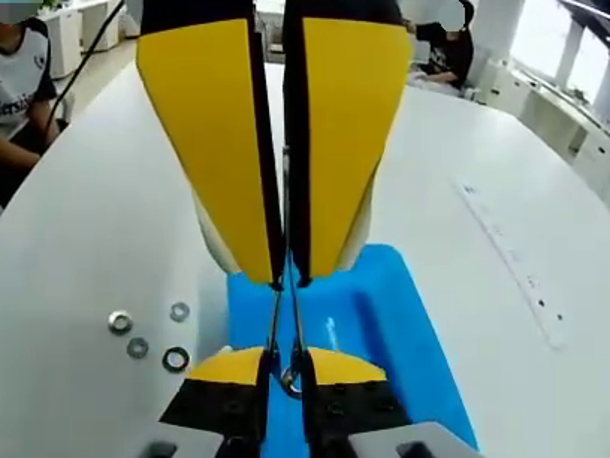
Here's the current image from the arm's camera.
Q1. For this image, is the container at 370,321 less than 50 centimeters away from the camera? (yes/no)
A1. yes

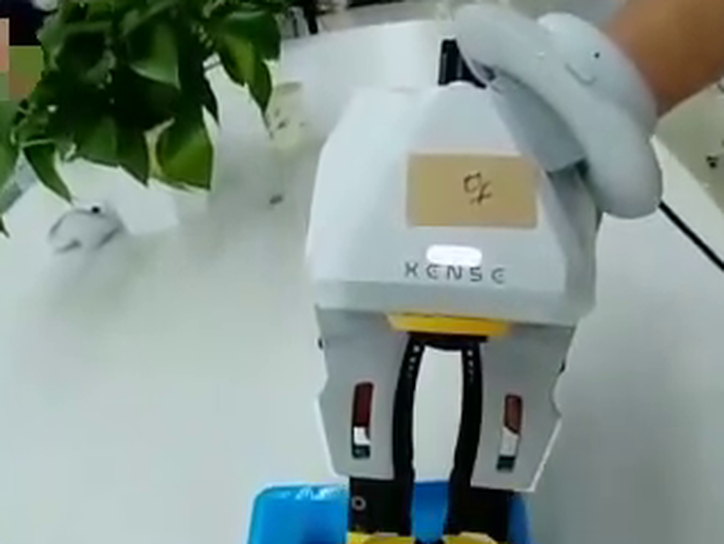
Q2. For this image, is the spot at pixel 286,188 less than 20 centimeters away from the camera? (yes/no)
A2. no

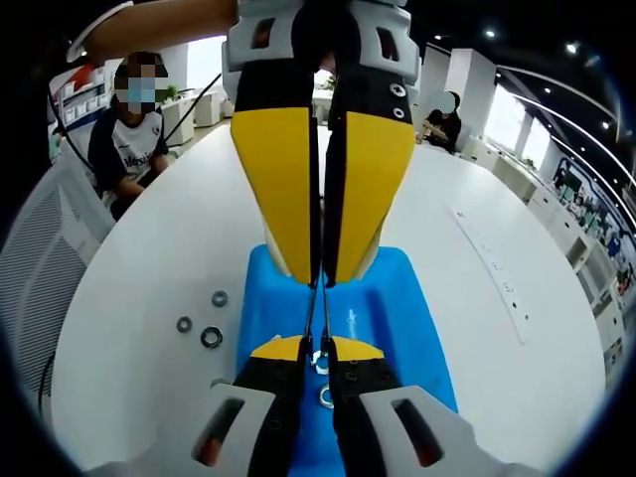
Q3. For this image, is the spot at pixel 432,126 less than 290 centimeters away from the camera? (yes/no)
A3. yes

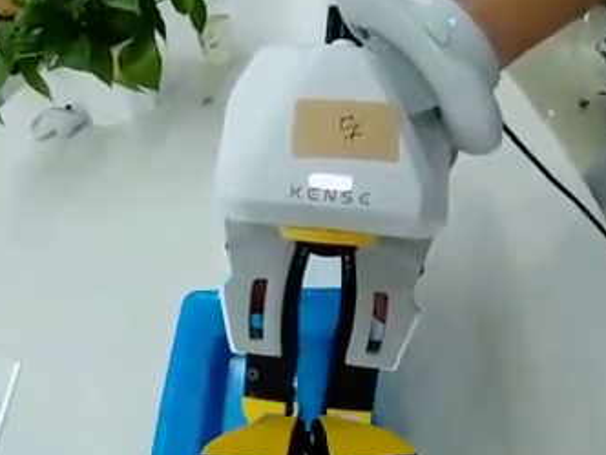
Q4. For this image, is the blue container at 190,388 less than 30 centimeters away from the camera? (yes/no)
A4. yes

